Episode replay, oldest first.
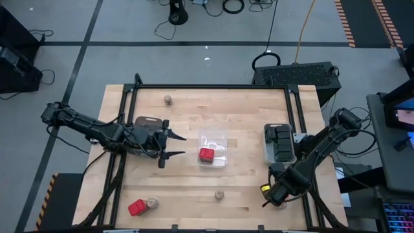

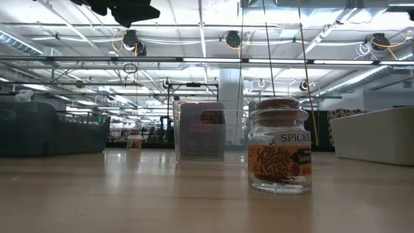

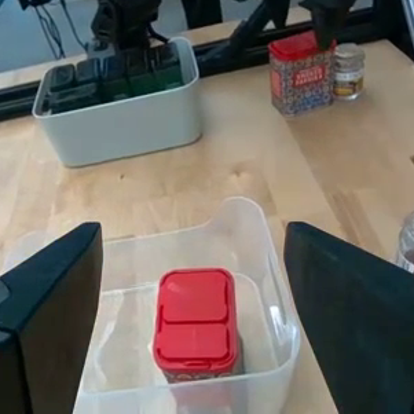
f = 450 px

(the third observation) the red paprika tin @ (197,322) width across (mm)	47
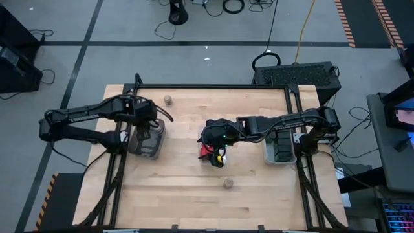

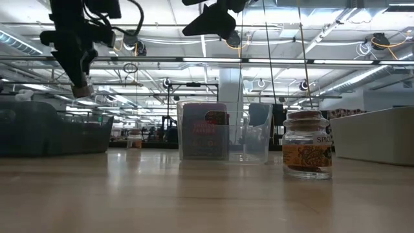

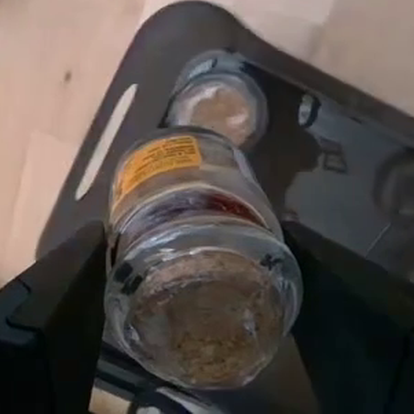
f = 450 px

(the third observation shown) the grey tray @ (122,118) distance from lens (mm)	502
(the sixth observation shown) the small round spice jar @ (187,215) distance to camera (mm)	84
